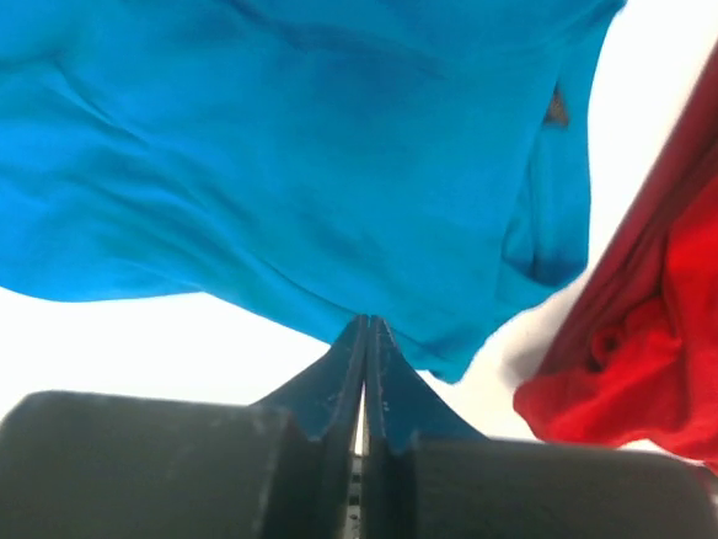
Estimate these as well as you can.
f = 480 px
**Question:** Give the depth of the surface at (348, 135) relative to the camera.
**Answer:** approx. 18 cm

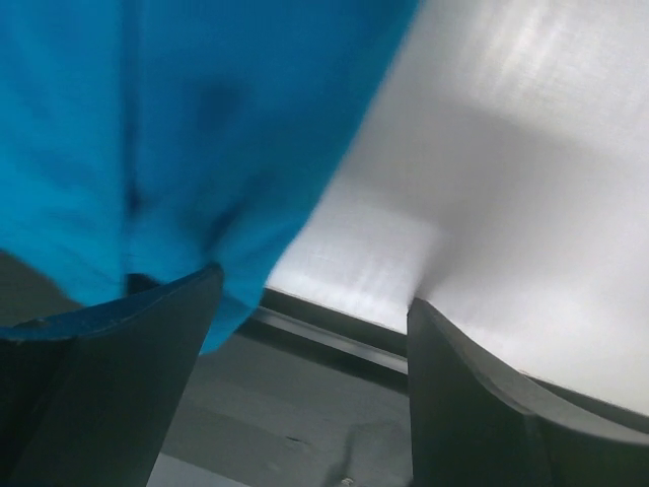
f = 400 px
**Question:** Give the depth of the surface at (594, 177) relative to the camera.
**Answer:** approx. 13 cm

